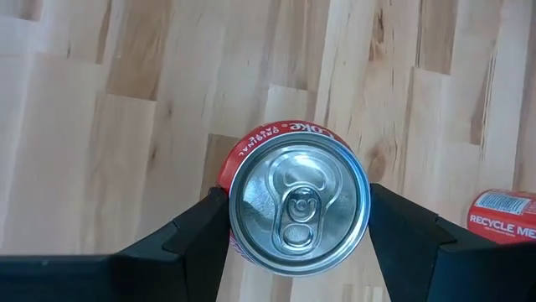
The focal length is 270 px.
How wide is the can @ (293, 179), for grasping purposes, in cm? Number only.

5.3

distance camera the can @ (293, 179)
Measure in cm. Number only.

9.9

